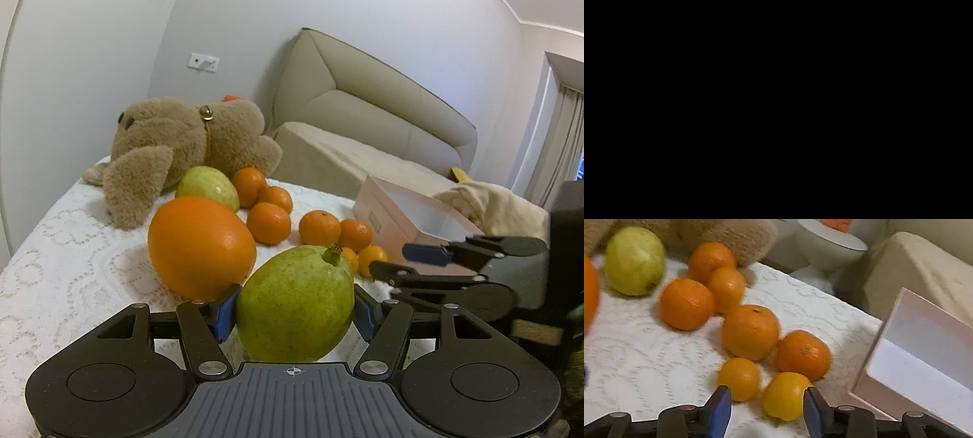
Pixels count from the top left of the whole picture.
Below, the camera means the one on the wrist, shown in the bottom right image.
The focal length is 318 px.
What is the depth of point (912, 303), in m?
0.33
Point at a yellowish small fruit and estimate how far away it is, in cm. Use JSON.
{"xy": [786, 396], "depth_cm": 20.1}
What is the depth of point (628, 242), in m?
0.26
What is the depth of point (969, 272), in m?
1.08
